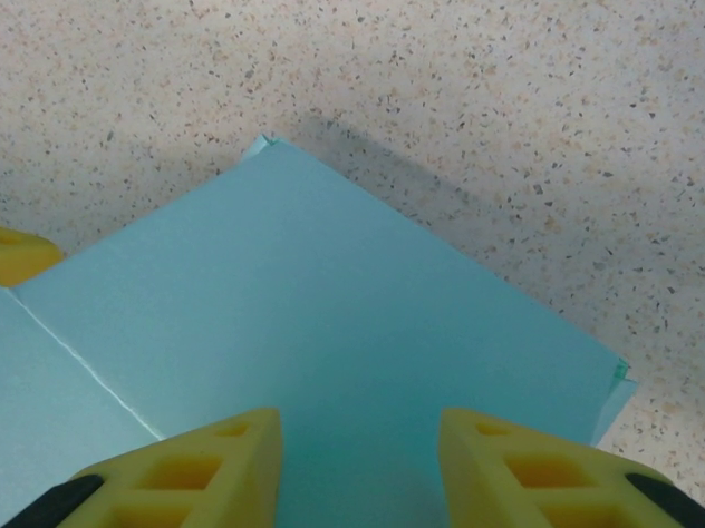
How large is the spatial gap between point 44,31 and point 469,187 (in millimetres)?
269

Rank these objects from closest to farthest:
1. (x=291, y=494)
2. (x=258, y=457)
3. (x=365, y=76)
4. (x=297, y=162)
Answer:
(x=258, y=457), (x=291, y=494), (x=297, y=162), (x=365, y=76)

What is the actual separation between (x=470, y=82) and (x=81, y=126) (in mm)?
211

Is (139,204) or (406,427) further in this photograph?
(139,204)

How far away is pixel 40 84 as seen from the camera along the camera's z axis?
10.07 inches

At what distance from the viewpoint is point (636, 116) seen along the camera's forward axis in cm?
18.3

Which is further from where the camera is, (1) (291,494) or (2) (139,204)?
(2) (139,204)

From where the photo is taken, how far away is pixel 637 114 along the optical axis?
183mm

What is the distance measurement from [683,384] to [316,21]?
231 millimetres

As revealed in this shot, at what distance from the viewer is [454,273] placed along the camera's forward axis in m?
0.141

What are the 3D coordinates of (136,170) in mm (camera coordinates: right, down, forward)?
(-115, -50, 232)

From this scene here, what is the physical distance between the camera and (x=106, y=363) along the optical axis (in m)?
0.108

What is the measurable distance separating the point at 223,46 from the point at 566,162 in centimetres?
18.2

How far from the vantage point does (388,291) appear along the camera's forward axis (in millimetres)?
133

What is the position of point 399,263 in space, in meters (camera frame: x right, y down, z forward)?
(0.015, 0.000, 0.141)

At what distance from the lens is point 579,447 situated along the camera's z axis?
71 mm

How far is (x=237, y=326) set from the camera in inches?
4.65

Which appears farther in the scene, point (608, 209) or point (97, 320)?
point (608, 209)

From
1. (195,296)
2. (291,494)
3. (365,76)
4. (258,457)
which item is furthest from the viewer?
(365,76)

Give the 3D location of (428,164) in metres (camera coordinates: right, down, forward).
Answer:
(0.035, -0.045, 0.199)

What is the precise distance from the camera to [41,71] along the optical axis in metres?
0.257

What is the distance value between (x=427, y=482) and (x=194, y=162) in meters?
0.190

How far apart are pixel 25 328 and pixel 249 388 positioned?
60mm
